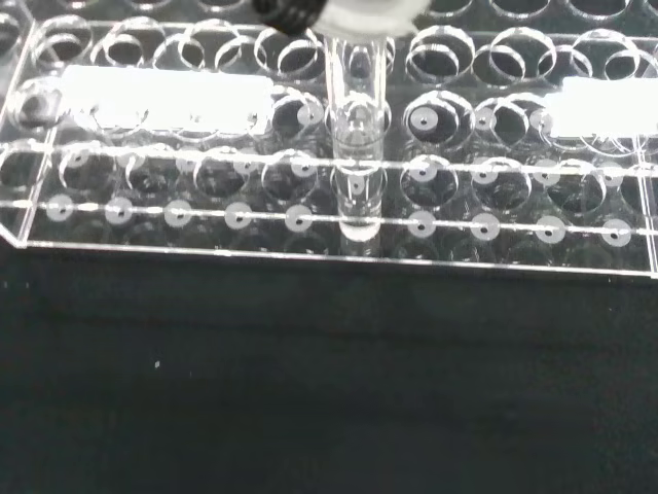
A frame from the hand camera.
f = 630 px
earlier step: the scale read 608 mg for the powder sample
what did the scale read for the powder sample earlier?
it read 608 mg.
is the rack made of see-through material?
yes, it's clear
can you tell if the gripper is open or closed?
not really, too little of the gripper is in view to say whether it's open or closed.
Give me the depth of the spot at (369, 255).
about 242 mm
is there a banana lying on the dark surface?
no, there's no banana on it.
